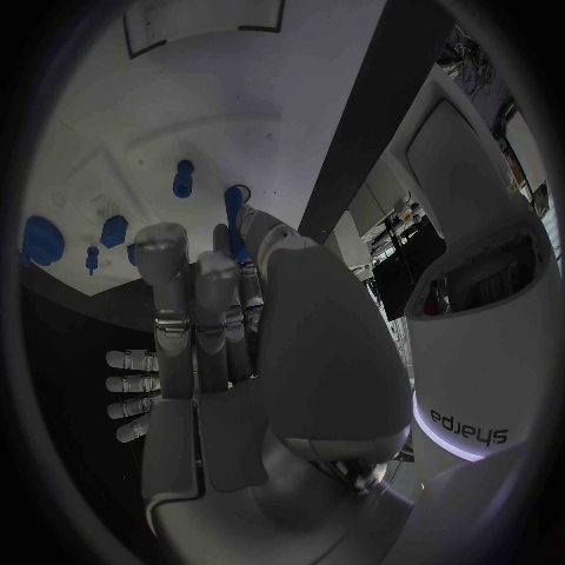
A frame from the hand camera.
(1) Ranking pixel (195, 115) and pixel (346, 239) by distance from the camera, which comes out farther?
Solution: pixel (346, 239)
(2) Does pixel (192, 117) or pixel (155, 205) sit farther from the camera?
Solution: pixel (155, 205)
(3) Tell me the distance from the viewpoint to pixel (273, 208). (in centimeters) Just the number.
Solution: 16.9
